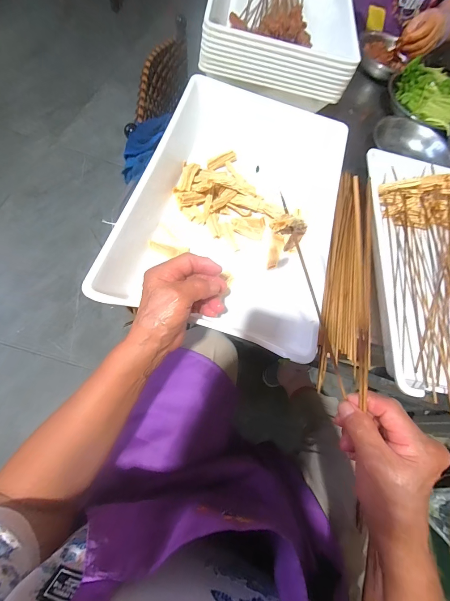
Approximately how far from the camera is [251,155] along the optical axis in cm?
45.7

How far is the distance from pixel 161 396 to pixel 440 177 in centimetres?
54.2

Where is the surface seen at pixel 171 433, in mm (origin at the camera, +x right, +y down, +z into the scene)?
(-72, 178, 369)

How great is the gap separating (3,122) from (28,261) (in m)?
0.73

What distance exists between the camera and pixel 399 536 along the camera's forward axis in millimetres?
205

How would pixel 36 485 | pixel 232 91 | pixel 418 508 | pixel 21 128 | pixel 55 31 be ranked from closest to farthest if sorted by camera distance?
pixel 418 508 < pixel 36 485 < pixel 232 91 < pixel 21 128 < pixel 55 31

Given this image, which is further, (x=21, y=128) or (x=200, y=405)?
(x=21, y=128)

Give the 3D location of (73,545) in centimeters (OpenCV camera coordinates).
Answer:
(-11.8, 19.1, 21.5)

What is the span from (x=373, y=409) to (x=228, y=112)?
46.0 cm

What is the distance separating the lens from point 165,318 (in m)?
0.25

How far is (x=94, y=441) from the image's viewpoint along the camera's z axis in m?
0.27

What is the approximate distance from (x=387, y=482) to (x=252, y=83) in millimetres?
617

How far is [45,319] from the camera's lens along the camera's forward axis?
2.800 feet

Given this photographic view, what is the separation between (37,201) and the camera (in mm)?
995

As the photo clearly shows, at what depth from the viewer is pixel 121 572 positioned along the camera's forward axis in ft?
0.64

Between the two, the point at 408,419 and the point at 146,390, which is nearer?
the point at 408,419

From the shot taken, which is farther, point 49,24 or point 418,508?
point 49,24

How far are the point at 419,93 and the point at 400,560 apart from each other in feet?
2.49

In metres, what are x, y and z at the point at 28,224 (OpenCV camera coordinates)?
(-0.670, -0.260, 0.940)

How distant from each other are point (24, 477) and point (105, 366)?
0.11m

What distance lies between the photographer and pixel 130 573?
0.640ft

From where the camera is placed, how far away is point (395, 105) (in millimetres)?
580

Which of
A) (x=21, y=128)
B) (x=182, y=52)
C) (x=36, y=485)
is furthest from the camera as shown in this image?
(x=21, y=128)
